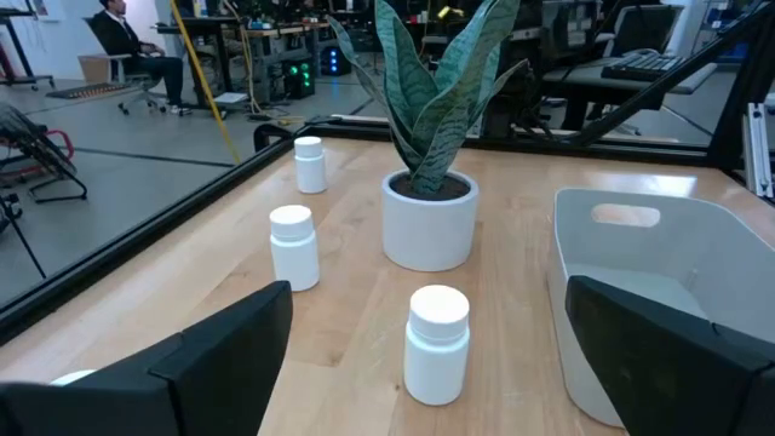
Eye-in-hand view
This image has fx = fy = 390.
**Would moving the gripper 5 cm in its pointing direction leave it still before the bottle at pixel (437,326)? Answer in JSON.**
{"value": true}

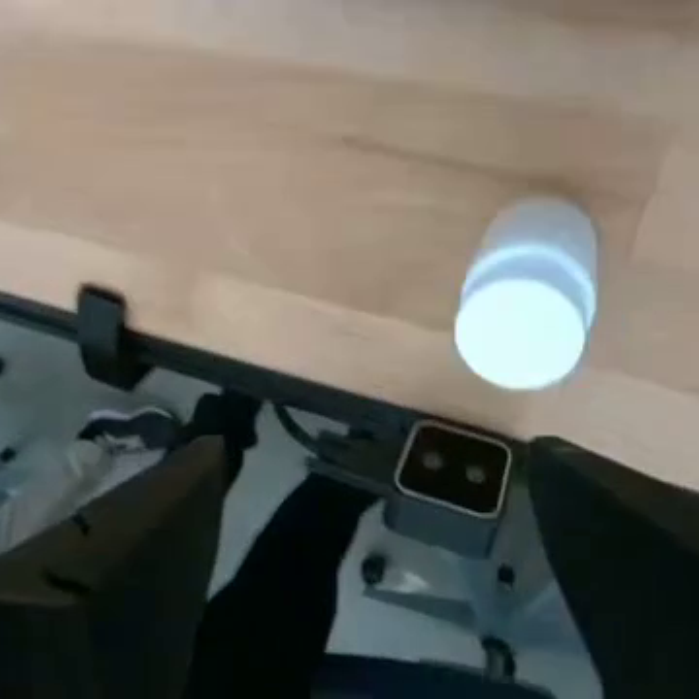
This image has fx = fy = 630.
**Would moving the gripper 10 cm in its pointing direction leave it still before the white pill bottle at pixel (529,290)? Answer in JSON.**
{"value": false}

